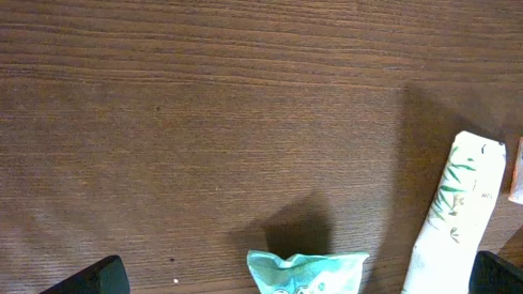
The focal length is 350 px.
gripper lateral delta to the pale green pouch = 5 mm to the right
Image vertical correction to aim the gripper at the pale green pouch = down
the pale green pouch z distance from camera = 228 mm
